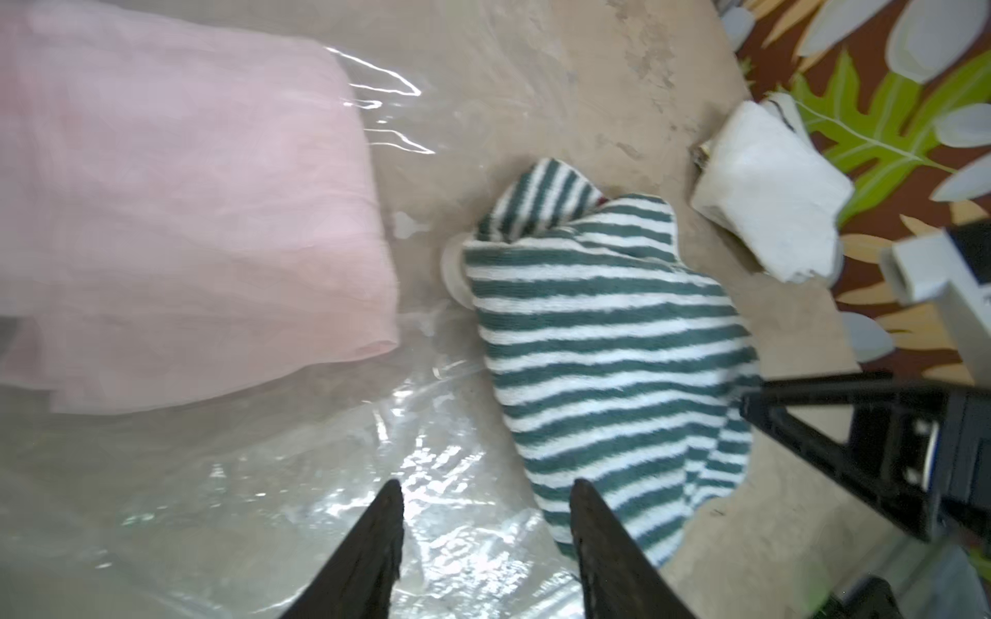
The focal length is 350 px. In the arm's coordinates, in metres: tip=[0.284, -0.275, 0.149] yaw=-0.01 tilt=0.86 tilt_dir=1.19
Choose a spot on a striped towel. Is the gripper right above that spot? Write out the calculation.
Striped towel: pixel (621, 359)
Where the gripper would land: (406, 458)
Gap right in the picture ≈ 0.107 m
Gap up in the picture ≈ 0.053 m
Picture right, in the arm's axes = (cos(yaw), sin(yaw)) = (cos(-0.01), sin(-0.01)) = (1.000, -0.010)
Picture up, in the arm's axes = (-sin(yaw), cos(yaw)) = (0.010, 1.000)
Move = gap right × picture right + gap up × picture up = 0.107 × (1.000, -0.010) + 0.053 × (0.010, 1.000) = (0.108, 0.052) m
Target = tip + move = (0.284, -0.275) + (0.108, 0.052) = (0.392, -0.223) m
Distance to move = √(0.108² + 0.052²) = 0.120 m
Lined up (within 0.02 m)? 0.120 ≥ 0.02, so no
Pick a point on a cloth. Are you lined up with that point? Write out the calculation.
Cloth: pixel (772, 192)
Where the gripper would land: (406, 458)
Gap right in the picture ≈ 0.360 m
Gap up in the picture ≈ 0.242 m
Picture right, in the arm's axes = (cos(yaw), sin(yaw)) = (cos(-0.01), sin(-0.01)) = (1.000, -0.010)
Picture up, in the arm's axes = (-sin(yaw), cos(yaw)) = (0.010, 1.000)
Move = gap right × picture right + gap up × picture up = 0.360 × (1.000, -0.010) + 0.242 × (0.010, 1.000) = (0.362, 0.238) m
Target = tip + move = (0.284, -0.275) + (0.362, 0.238) = (0.646, -0.037) m
Distance to move = √(0.362² + 0.238²) = 0.433 m
Lined up (within 0.02 m)? 0.433 ≥ 0.02, so no
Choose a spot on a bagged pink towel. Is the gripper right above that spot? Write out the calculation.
Bagged pink towel: pixel (170, 125)
Where the gripper would land: (406, 458)
Gap right in the picture ≈ -0.139 m
Gap up in the picture ≈ 0.155 m
Picture right, in the arm's axes = (cos(yaw), sin(yaw)) = (cos(-0.01), sin(-0.01)) = (1.000, -0.010)
Picture up, in the arm's axes = (-sin(yaw), cos(yaw)) = (0.010, 1.000)
Move = gap right × picture right + gap up × picture up = -0.139 × (1.000, -0.010) + 0.155 × (0.010, 1.000) = (-0.137, 0.156) m
Target = tip + move = (0.284, -0.275) + (-0.137, 0.156) = (0.147, -0.119) m
Distance to move = √((-0.137)² + 0.156²) = 0.208 m
Lined up (within 0.02 m)? 0.208 ≥ 0.02, so no
